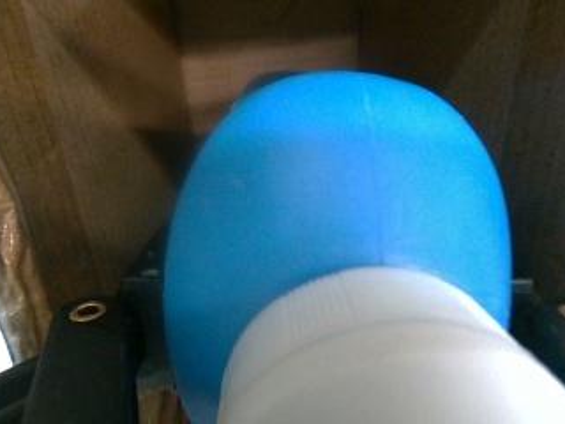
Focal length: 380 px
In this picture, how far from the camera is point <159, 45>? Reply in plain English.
The depth of point <159, 45> is 151 mm.
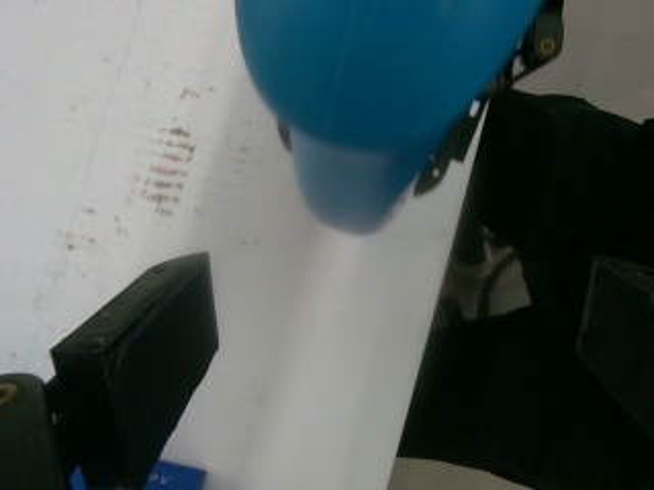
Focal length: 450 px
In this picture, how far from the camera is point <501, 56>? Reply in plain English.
The depth of point <501, 56> is 72 mm.
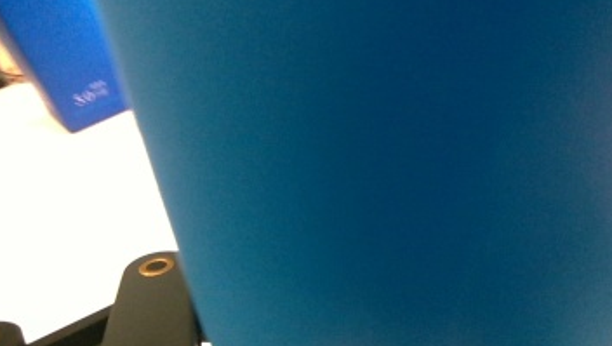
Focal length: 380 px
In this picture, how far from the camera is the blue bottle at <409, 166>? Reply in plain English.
The depth of the blue bottle at <409, 166> is 41 mm.
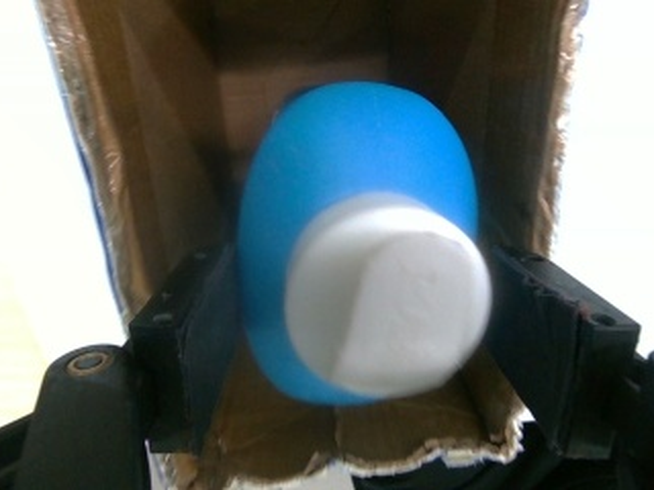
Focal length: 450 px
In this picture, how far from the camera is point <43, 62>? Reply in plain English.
The depth of point <43, 62> is 231 mm.
